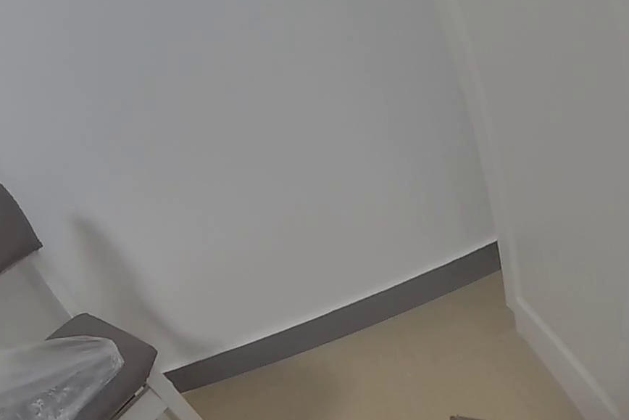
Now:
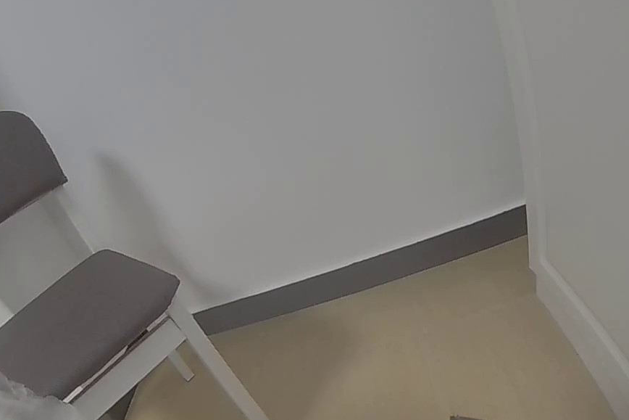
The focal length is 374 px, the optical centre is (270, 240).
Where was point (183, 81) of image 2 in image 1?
[153, 142]
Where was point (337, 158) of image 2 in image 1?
[309, 210]
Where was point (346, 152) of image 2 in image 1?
[318, 204]
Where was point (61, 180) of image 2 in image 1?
[37, 246]
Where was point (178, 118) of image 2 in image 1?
[150, 179]
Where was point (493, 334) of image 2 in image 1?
[476, 374]
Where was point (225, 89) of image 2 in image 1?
[195, 149]
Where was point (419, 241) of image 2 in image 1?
[397, 284]
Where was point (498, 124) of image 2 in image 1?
[466, 165]
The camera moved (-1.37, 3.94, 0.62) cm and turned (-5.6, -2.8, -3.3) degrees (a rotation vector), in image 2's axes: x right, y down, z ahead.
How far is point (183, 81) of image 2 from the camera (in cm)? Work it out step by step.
Match in image 1: (153, 142)
Lens distortion: too large to triangulate
Depth: about 73.6 cm
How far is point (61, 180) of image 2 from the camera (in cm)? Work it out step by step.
Match in image 1: (37, 246)
Lens distortion: too large to triangulate
Depth: about 69.6 cm
